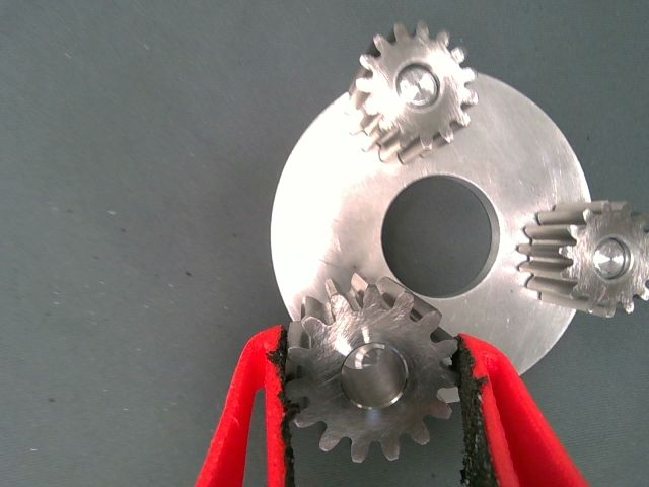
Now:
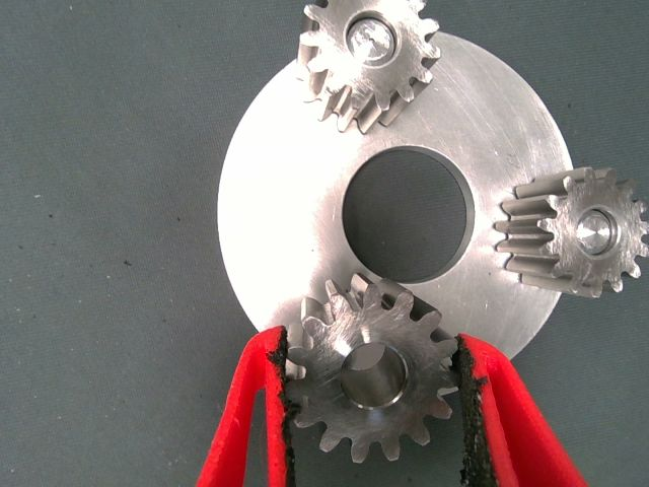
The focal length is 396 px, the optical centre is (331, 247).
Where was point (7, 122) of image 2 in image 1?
[89, 147]
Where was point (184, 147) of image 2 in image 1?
[241, 171]
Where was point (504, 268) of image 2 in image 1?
[525, 286]
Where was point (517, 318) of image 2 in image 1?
[536, 331]
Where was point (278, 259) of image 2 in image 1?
[323, 274]
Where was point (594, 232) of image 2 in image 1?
[609, 259]
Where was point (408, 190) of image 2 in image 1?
[439, 213]
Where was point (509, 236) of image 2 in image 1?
[531, 258]
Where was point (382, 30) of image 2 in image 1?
[428, 78]
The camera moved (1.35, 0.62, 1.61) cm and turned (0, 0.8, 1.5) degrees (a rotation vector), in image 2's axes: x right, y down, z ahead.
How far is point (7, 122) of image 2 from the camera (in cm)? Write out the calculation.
Same point in image 1: (89, 147)
Lens distortion: small
Corrected for the turn = (89, 147) rotated by (0, -0.8, -1.5) degrees = (79, 153)
Parallax in x = 79 - 7 = 72 px
Pixels from centre = 79 - 331 = -252 px
Depth = (focal length * move right - pixels from centre * move ahead) / parallax = (396 * 1.35 - (-252) * 1.61) / 72 = (534.6 - (-405.72)) / 72 = 940.32 / 72 = 13.1 cm
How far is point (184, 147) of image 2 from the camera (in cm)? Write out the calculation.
Same point in image 1: (241, 171)
Lens distortion: small
Corrected for the turn = (241, 171) rotated by (0, -0.8, -1.5) degrees = (233, 173)
Parallax in x = 233 - 184 = 49 px
Pixels from centre = 233 - 331 = -98 px
Depth = (focal length * move right - pixels from centre * move ahead) / parallax = (396 * 1.35 - (-98) * 1.61) / 49 = (534.6 - (-157.78)) / 49 = 692.38 / 49 = 14.1 cm
